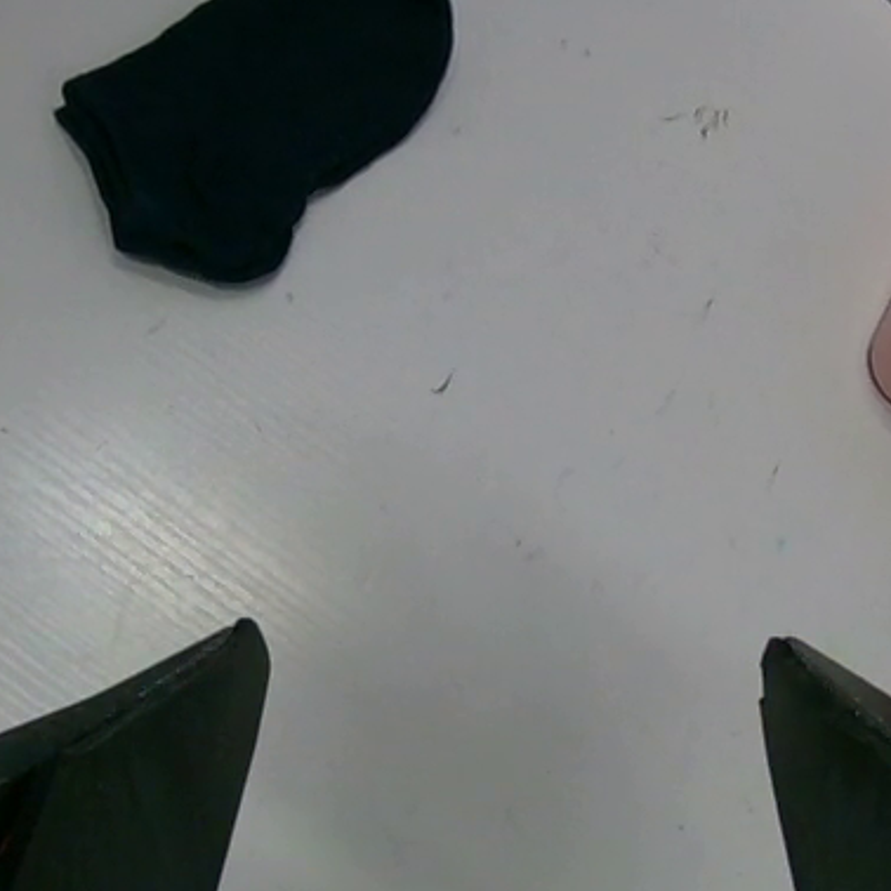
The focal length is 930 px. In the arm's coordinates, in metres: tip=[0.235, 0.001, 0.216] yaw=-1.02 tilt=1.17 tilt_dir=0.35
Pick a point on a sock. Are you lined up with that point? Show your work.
Sock: at (298, 76)
Where the gripper would land, going straight down: (289, 714)
Gap right in the image ≈ -0.020 m
Gap up in the image ≈ 0.252 m
Image right, in the arm's axes = (cos(yaw), sin(yaw)) = (cos(-1.02), sin(-1.02)) = (0.523, -0.852)
Image up, in the arm's axes = (-sin(yaw), cos(yaw)) = (0.852, 0.523)
Move = gap right × image right + gap up × image up = -0.020 × (0.523, -0.852) + 0.252 × (0.852, 0.523) = (0.204, 0.149) m
Goal = tip + move = (0.235, 0.001) + (0.204, 0.149) = (0.439, 0.150) m
Length of the move = √(0.204² + 0.149²) = 0.253 m
Lined up (within 0.02 m)? 0.253 ≥ 0.02, so no
